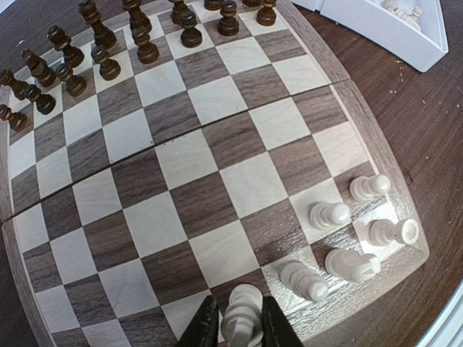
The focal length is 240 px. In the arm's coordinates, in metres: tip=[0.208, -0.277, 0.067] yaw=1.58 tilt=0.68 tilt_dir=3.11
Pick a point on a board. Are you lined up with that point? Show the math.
Board: pixel (166, 186)
Spot straight below the gripper: (240, 306)
Gap right in the image ≈ -0.041 m
Gap up in the image ≈ 0.058 m
Image right, in the arm's axes = (cos(yaw), sin(yaw)) = (cos(1.58), sin(1.58)) = (-0.009, 1.000)
Image up, in the arm's axes = (-sin(yaw), cos(yaw)) = (-1.000, -0.009)
Move = gap right × image right + gap up × image up = -0.041 × (-0.009, 1.000) + 0.058 × (-1.000, -0.009) = (-0.058, -0.042) m
Goal = tip + move = (0.208, -0.277) + (-0.058, -0.042) = (0.150, -0.319) m
Distance to move = √((-0.058)² + (-0.042)²) = 0.072 m
Lined up (within 0.02 m)? 0.072 ≥ 0.02, so no
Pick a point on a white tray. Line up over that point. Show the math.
White tray: pixel (418, 48)
Spot straight below the gripper: (240, 306)
Gap right in the image ≈ 0.180 m
Gap up in the image ≈ 0.199 m
Image right, in the arm's axes = (cos(yaw), sin(yaw)) = (cos(1.58), sin(1.58)) = (-0.009, 1.000)
Image up, in the arm's axes = (-sin(yaw), cos(yaw)) = (-1.000, -0.009)
Move = gap right × image right + gap up × image up = 0.180 × (-0.009, 1.000) + 0.199 × (-1.000, -0.009) = (-0.201, 0.178) m
Goal = tip + move = (0.208, -0.277) + (-0.201, 0.178) = (0.007, -0.099) m
Distance to move = √((-0.201)² + 0.178²) = 0.268 m
Already lined up (within 0.02 m)? 0.268 ≥ 0.02, so no
